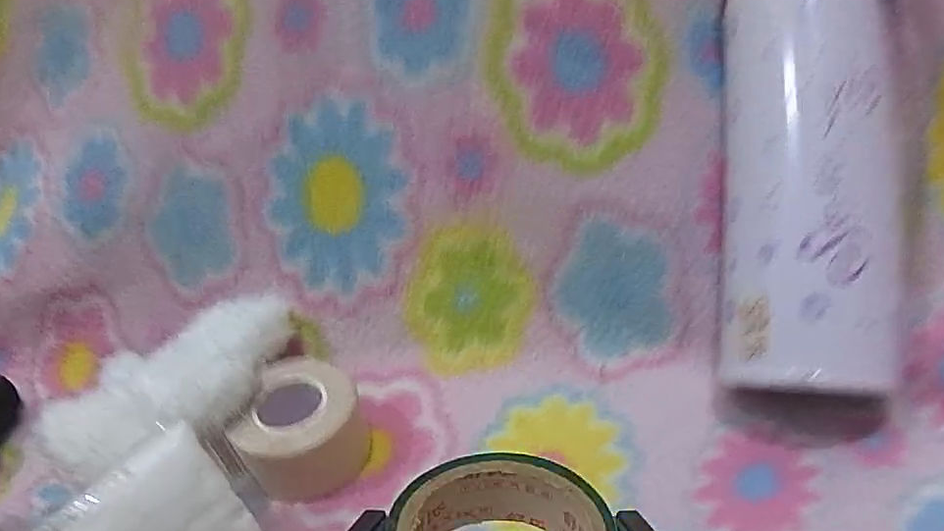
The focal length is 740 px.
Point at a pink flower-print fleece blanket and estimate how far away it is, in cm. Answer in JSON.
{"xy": [363, 24], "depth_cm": 26.0}
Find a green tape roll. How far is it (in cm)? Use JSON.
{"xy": [498, 484], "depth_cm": 14.4}
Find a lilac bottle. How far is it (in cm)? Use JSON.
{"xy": [810, 281], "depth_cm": 20.9}
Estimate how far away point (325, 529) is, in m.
0.232
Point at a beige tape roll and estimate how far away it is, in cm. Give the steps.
Pixel: (302, 440)
Endpoints: (248, 469), (356, 388)
Span in the image = √((356 − 248)² + (469 − 388)²) = 135 px
Actual span ≈ 4.6 cm
Depth = focal length × actual span / span in the image = 740 × 4.6 / 135 = 25.2 cm
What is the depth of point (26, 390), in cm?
30.6
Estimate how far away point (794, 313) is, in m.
0.210
